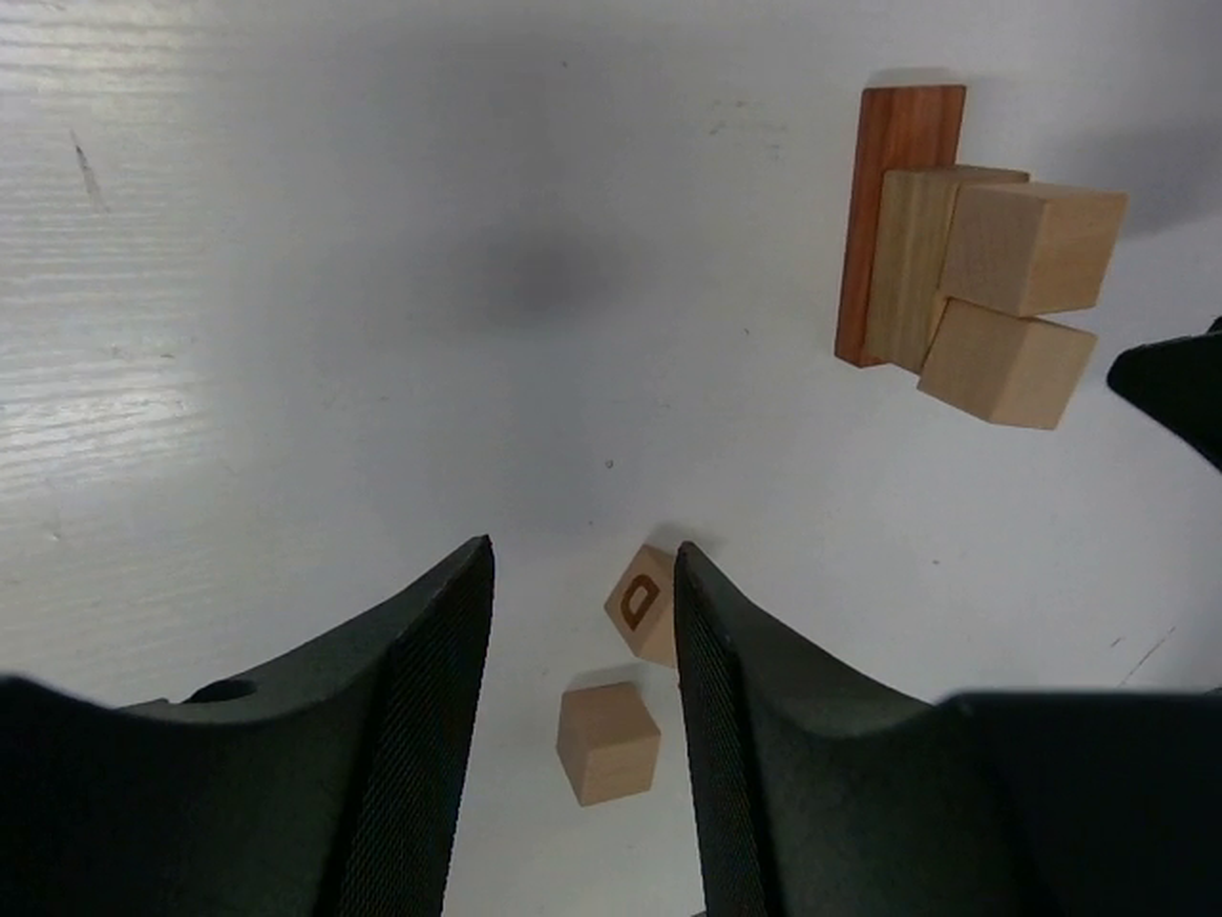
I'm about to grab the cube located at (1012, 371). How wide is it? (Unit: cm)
Around 4.1 centimeters
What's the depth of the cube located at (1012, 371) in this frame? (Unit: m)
Around 0.203 meters
